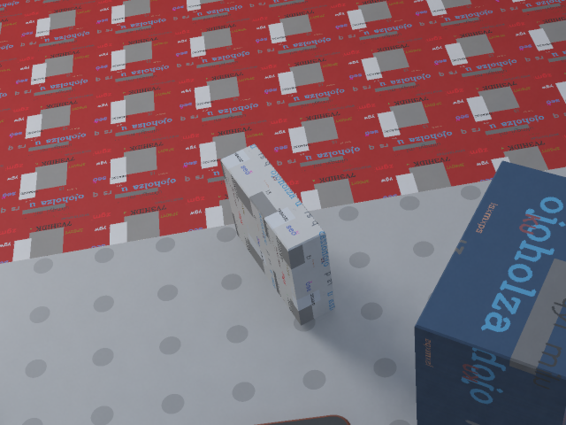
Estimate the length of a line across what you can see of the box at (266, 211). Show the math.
Actual span ≈ 11.6 cm
Endpoints: (227, 156), (333, 308)
Apparent span = √((333 − 227)² + (308 − 156)²) = 185 px
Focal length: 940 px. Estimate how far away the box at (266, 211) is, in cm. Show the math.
Depth = focal length × actual span ÷ apparent span = 940 × 11.6 ÷ 185 = 58.9 cm
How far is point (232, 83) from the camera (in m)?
2.191
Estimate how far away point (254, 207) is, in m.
0.559
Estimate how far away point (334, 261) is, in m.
0.613
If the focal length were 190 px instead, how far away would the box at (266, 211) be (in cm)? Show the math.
Depth = focal length × actual span ÷ apparent span = 190 × 11.6 ÷ 185 = 11.9 cm
